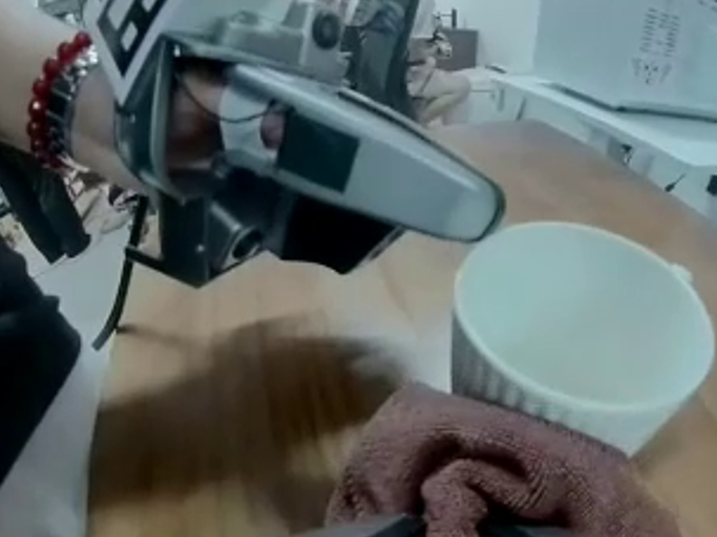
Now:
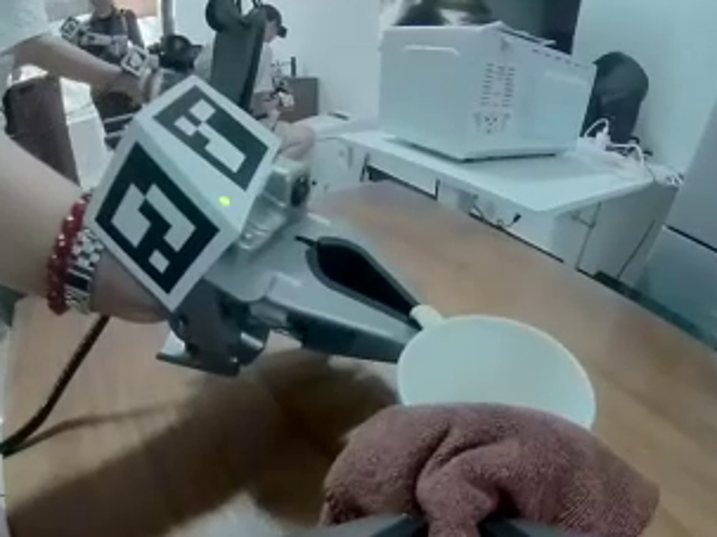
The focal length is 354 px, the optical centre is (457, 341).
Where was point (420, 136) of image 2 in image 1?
[574, 81]
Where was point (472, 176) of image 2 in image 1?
[626, 125]
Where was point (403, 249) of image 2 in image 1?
[542, 179]
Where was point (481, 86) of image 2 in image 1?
[642, 32]
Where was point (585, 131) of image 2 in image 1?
out of view
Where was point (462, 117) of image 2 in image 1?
[620, 63]
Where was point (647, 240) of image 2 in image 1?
out of view
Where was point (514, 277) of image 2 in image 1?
[655, 223]
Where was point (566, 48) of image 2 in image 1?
out of view
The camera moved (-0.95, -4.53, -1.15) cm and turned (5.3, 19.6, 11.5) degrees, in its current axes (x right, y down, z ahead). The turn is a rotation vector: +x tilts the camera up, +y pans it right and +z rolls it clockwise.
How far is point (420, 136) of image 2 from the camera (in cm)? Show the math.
In image 1: (574, 81)
Lens distortion: too large to triangulate
Estimated depth: about 70.0 cm
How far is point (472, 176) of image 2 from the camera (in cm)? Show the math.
In image 1: (626, 125)
Lens distortion: too large to triangulate
Estimated depth: about 64.0 cm
